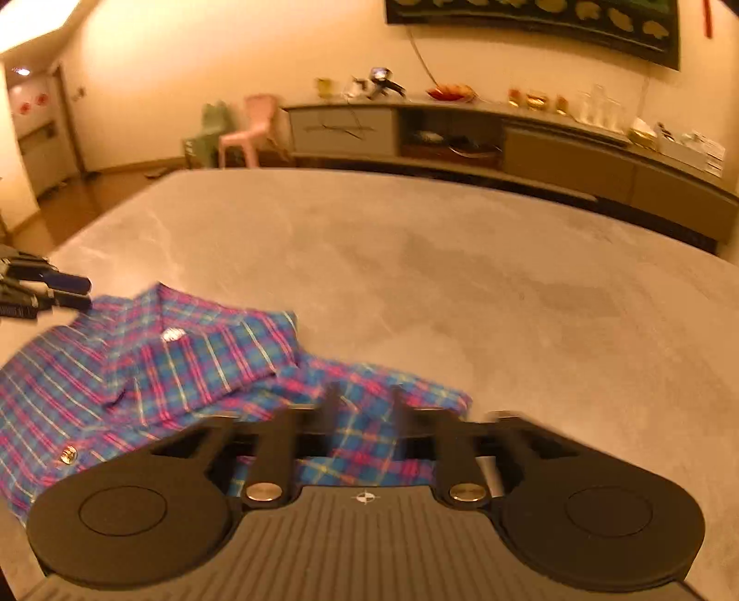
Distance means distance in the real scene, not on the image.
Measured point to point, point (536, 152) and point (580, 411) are 4.1ft apart.
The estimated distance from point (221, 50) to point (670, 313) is 8.4ft.
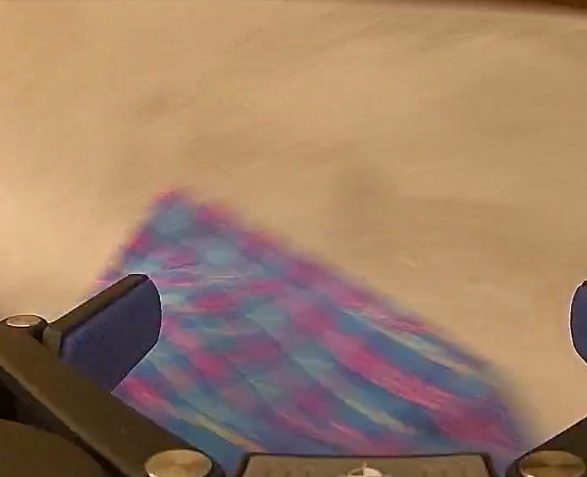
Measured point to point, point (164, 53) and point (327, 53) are 0.4ft apart.
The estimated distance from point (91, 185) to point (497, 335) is 0.7ft.
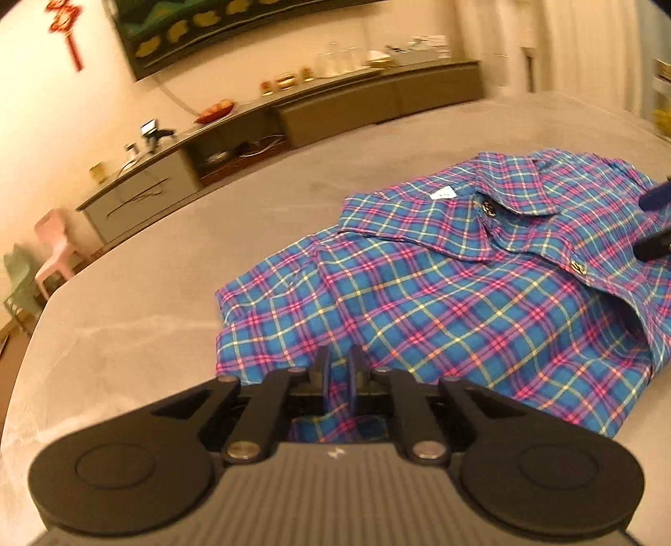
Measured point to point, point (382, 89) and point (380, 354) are 4.7ft apart.
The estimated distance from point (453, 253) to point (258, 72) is 5.1ft.
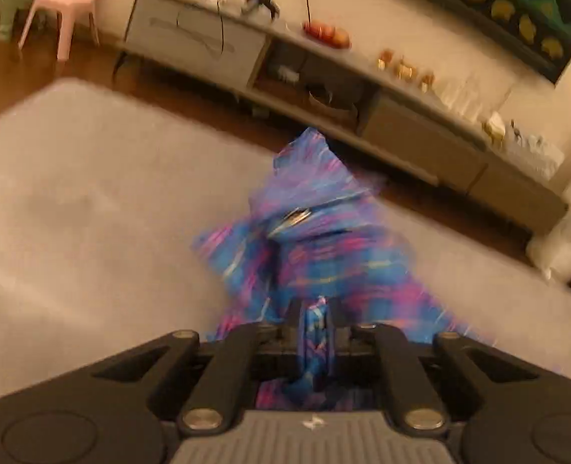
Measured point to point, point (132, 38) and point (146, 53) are 0.3ft apart.
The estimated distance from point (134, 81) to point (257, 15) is 1.9ft.
